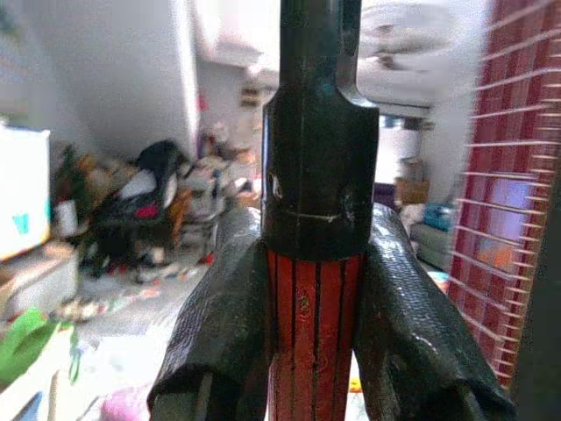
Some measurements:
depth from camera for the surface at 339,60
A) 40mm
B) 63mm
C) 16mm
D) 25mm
B

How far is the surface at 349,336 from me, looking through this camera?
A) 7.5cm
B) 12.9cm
A

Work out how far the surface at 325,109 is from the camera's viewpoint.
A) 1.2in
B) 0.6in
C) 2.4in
C

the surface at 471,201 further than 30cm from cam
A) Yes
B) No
A

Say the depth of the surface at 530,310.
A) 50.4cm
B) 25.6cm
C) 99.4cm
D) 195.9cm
A

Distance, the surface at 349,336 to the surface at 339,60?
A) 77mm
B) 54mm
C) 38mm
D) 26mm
B

